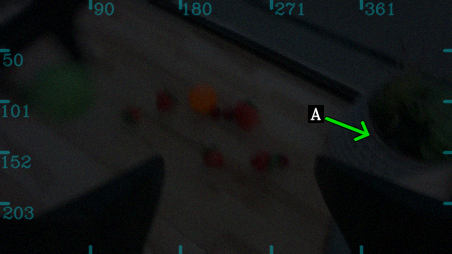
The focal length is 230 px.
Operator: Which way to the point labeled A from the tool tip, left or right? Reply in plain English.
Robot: That's right.
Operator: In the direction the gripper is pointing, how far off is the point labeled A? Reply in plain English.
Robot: 0.18m.
